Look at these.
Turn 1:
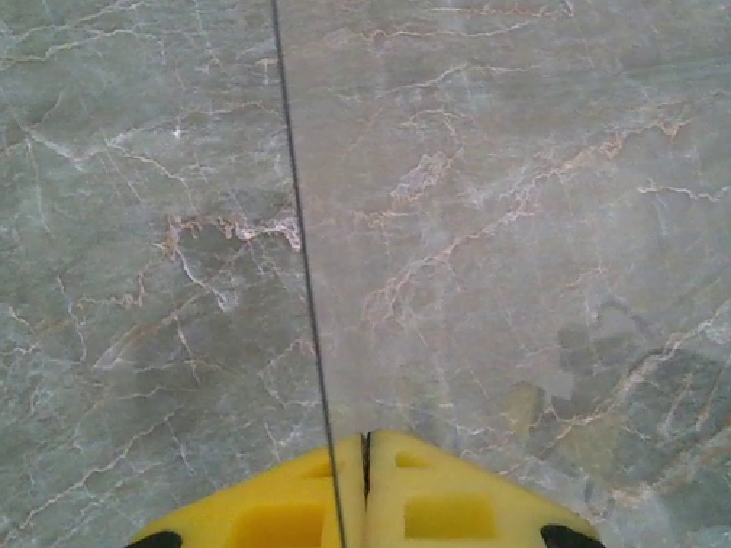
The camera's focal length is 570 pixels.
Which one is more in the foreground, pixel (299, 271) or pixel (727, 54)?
Pixel (299, 271)
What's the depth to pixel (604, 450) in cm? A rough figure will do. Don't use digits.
Eighteen centimetres
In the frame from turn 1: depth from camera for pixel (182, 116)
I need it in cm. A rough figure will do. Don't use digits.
Fifteen centimetres
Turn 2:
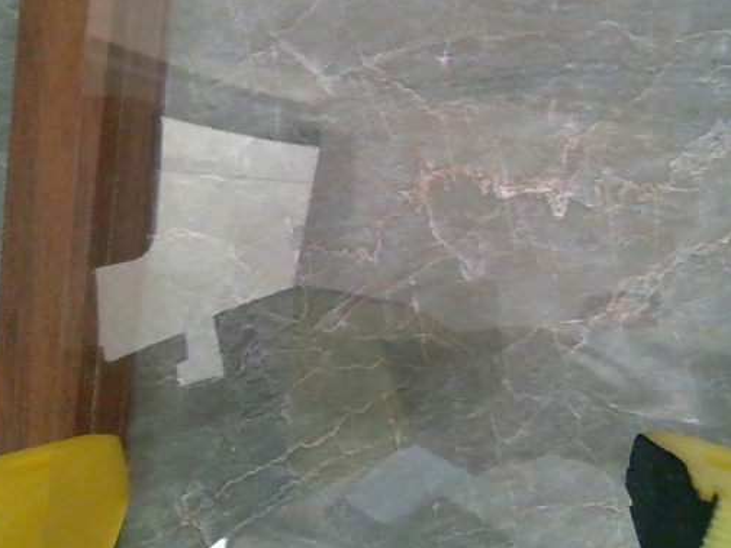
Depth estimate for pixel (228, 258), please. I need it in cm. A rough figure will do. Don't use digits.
Twelve centimetres
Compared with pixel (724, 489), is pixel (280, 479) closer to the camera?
No
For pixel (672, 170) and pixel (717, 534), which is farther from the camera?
Pixel (672, 170)
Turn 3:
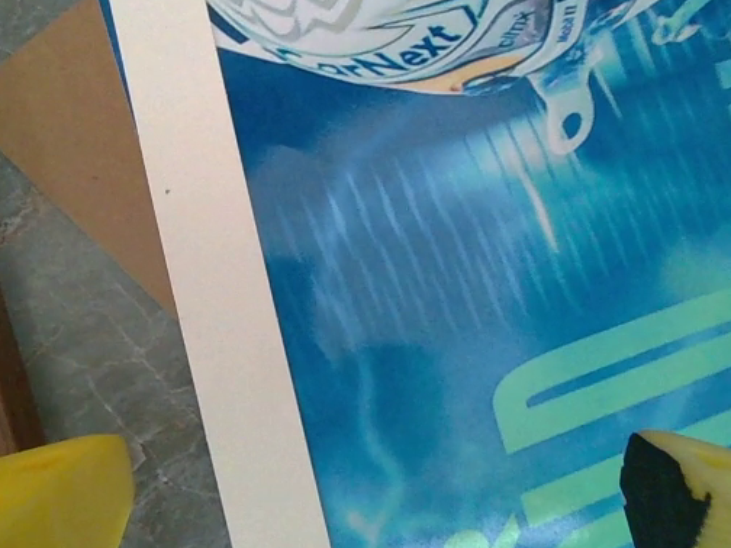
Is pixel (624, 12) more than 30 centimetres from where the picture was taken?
No
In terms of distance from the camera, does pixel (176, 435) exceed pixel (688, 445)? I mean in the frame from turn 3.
Yes
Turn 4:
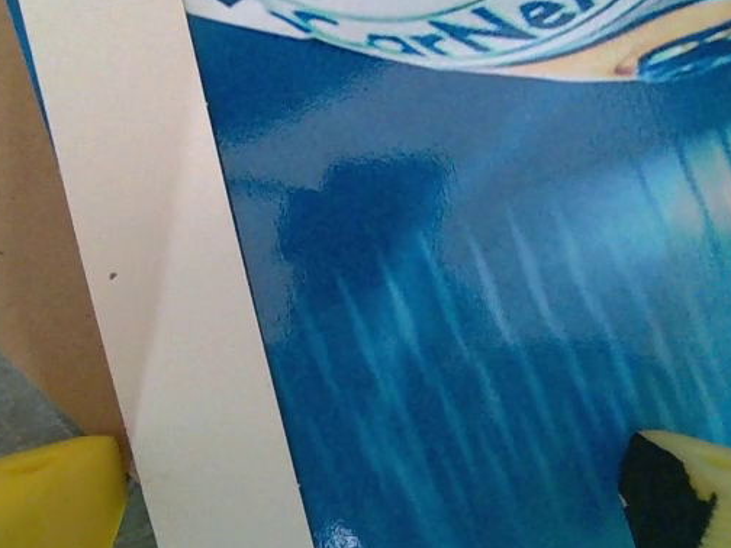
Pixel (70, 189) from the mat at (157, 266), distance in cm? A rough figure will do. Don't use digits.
Two centimetres
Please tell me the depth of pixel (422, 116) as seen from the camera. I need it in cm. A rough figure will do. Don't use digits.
Nine centimetres
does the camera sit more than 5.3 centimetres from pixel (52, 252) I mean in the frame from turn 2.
Yes
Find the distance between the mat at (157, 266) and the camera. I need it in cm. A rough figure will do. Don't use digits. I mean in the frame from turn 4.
Nine centimetres
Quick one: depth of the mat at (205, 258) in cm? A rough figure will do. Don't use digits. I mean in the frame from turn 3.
Fifteen centimetres
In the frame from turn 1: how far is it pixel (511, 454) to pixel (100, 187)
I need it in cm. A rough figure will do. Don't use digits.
Fourteen centimetres
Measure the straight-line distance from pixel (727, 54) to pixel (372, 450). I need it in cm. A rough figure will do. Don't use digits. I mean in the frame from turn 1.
Eighteen centimetres
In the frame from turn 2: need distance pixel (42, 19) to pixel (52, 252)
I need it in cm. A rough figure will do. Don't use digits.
Four centimetres
